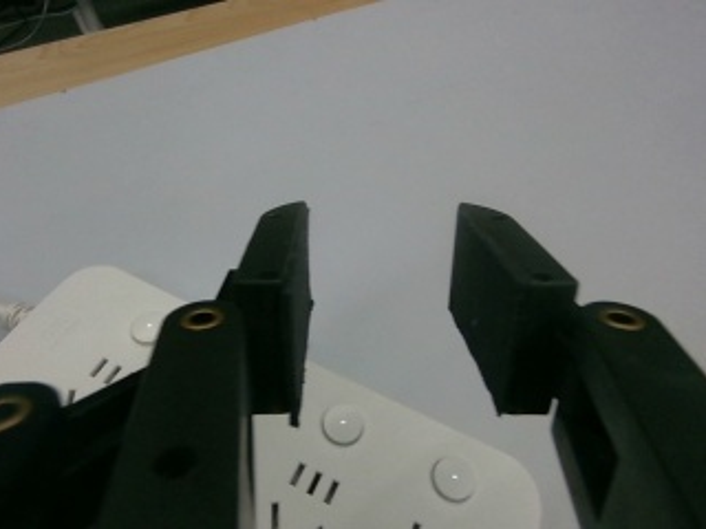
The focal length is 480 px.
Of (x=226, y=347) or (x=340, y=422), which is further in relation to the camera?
(x=340, y=422)

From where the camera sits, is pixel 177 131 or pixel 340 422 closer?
pixel 340 422

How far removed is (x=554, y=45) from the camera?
41.1 cm

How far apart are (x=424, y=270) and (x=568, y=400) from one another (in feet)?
0.59

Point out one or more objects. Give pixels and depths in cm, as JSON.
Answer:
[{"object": "strip", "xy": [367, 439], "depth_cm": 17.0}]

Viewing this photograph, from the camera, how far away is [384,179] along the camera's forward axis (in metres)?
0.30

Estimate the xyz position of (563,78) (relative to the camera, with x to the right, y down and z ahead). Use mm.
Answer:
(168, -149, 381)

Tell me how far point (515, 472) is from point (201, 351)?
14.0 centimetres

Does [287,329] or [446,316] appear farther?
[446,316]

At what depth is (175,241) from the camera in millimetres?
256

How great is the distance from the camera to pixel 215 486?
49mm

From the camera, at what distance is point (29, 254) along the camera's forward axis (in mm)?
243

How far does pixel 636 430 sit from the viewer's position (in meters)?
0.06

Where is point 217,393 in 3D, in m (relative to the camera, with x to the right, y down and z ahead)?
(-0.017, 0.017, 0.061)

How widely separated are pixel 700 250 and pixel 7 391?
334 millimetres

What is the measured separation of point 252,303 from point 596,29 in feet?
1.58

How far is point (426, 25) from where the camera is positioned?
0.41 metres

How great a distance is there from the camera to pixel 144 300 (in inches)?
7.66
